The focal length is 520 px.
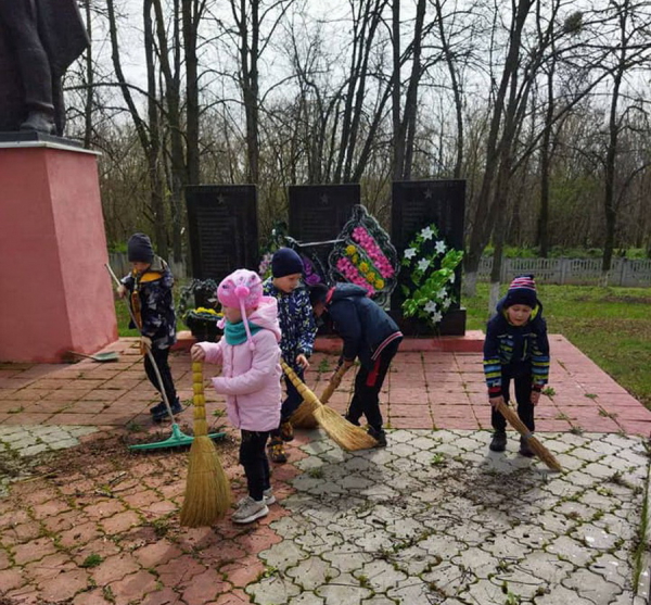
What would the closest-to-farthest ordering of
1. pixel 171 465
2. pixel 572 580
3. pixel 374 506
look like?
1. pixel 572 580
2. pixel 374 506
3. pixel 171 465

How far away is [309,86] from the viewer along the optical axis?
13727 mm

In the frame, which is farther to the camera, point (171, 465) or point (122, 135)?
point (122, 135)

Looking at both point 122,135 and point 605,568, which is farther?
point 122,135

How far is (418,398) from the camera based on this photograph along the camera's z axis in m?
4.88

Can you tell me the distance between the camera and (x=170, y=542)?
2725 mm

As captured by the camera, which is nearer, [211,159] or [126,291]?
[126,291]

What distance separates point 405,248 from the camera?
6711 millimetres

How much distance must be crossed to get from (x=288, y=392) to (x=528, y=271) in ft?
57.2

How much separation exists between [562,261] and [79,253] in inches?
674

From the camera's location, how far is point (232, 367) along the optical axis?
2.74 meters

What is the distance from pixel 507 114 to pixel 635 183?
2131cm

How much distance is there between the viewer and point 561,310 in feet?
36.8

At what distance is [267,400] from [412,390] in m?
2.64

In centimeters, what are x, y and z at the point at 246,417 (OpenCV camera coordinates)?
(-42, 61, 274)

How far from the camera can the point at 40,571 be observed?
2.53 metres

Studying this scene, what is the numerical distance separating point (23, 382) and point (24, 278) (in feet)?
4.11

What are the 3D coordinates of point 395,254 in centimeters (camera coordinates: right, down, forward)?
(91, -62, 670)

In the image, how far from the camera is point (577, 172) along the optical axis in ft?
91.6

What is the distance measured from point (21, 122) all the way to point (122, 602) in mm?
5776

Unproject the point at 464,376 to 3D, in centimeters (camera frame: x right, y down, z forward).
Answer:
(149, 79, 552)

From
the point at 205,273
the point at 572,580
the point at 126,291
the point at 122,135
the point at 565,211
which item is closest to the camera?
the point at 572,580

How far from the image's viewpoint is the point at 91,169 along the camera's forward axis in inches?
261
